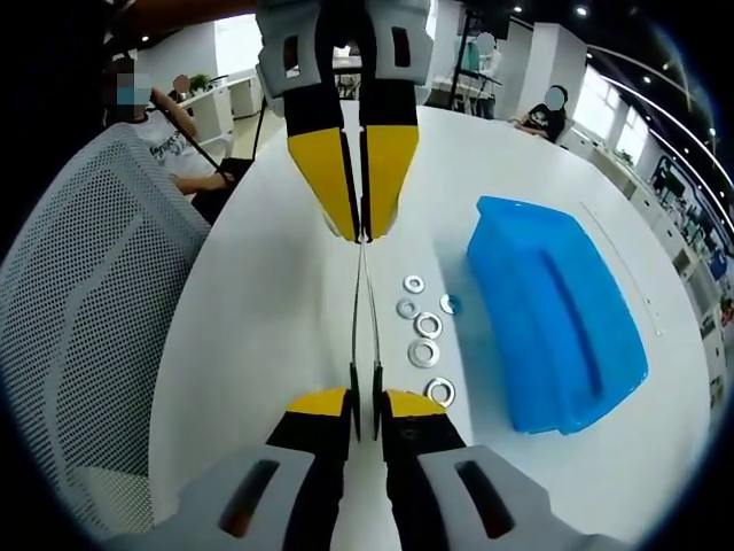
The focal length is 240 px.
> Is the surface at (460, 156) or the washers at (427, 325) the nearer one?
Closer: the washers at (427, 325)
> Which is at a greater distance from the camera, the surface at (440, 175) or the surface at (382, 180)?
Probably the surface at (440, 175).
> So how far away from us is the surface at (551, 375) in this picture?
Depth: 3.5 inches.
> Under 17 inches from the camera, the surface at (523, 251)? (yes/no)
yes
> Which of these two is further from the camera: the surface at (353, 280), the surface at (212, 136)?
The surface at (212, 136) is the farther one.
